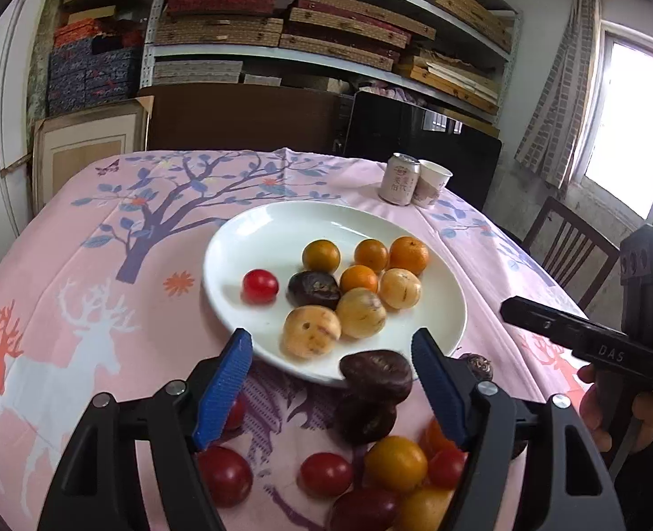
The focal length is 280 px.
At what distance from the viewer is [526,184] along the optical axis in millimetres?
1266

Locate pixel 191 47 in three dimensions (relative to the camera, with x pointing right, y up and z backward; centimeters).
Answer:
(-55.4, 88.2, -75.9)

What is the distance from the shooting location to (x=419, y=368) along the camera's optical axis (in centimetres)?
10.1

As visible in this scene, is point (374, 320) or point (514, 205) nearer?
point (374, 320)

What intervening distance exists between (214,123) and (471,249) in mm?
1064

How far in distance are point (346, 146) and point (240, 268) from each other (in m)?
1.026

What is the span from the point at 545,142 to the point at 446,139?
1.955 ft

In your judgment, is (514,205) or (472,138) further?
(514,205)

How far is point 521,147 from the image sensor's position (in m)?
1.208

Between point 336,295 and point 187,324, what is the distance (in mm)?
132

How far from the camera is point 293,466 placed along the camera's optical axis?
0.463 feet

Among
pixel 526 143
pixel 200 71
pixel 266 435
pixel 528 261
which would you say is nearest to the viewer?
pixel 266 435

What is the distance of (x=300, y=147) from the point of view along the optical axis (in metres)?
1.151

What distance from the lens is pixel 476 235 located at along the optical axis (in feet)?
1.508

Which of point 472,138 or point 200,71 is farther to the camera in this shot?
point 472,138

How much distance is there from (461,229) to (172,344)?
0.486 m

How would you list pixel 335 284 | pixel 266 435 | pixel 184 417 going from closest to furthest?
pixel 184 417
pixel 266 435
pixel 335 284

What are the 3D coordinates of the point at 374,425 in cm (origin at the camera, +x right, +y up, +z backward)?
(3.0, -10.0, -15.2)

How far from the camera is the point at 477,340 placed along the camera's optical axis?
259 millimetres

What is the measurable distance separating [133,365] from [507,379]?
33.4cm

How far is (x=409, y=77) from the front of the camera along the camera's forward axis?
41.10 inches

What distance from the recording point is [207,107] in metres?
0.930

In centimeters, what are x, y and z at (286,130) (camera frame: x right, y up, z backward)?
(-17.4, 58.1, -108.8)
